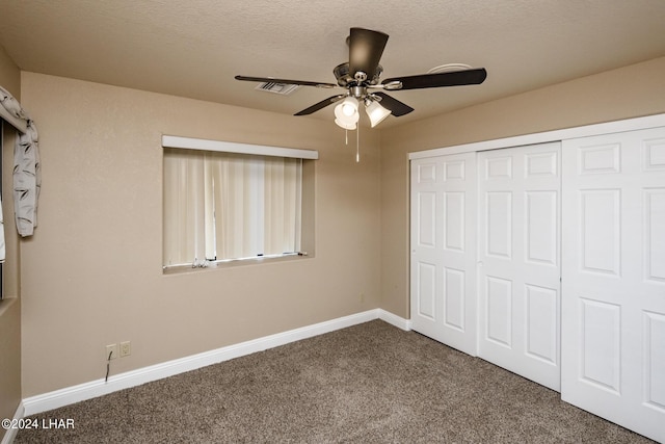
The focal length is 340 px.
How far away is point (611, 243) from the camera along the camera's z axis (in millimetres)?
2332

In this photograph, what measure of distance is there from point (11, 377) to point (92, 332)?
19.6 inches

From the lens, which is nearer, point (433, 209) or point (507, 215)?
point (507, 215)

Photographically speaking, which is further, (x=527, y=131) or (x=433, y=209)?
(x=433, y=209)

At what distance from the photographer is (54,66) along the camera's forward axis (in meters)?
2.22

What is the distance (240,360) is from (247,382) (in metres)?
0.41

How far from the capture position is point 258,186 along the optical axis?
3611 mm

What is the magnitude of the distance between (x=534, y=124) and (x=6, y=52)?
3.60m

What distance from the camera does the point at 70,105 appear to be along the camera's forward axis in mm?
2451

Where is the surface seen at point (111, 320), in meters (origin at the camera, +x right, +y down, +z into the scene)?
(-1.72, 0.77, 2.64)

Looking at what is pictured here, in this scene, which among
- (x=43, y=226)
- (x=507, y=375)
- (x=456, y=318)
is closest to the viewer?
(x=43, y=226)

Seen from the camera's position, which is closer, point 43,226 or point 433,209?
point 43,226

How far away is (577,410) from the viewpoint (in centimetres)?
242

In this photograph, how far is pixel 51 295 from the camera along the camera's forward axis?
2428mm

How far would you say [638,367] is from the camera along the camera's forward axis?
7.27ft

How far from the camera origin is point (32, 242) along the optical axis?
2359 mm

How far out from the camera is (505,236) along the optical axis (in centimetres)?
300

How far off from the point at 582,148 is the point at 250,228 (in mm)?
2957

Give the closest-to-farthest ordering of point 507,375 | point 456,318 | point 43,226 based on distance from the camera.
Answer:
point 43,226 < point 507,375 < point 456,318

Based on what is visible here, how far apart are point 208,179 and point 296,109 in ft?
3.57

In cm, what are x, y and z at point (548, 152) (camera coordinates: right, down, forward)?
(169, -55, 267)

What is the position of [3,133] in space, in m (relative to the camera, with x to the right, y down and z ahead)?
(-2.12, -0.57, 2.19)

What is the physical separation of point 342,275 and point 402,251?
75 centimetres
